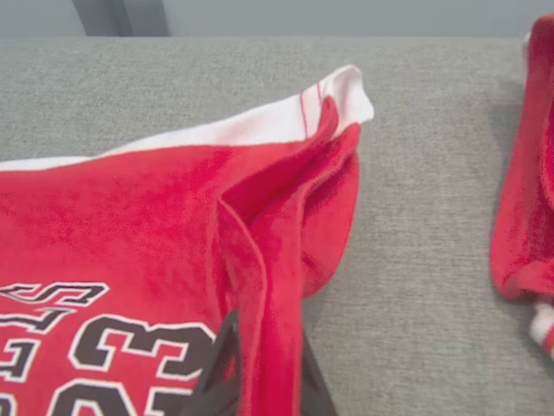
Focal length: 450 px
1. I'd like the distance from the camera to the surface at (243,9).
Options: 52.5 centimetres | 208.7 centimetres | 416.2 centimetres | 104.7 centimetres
52.5 centimetres
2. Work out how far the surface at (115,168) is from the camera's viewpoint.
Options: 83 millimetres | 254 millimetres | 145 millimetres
145 millimetres
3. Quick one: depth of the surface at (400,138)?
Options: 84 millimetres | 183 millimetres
183 millimetres
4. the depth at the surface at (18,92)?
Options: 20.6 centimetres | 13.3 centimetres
20.6 centimetres
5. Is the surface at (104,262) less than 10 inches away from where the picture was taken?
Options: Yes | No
Yes
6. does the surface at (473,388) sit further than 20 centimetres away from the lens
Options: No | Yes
No
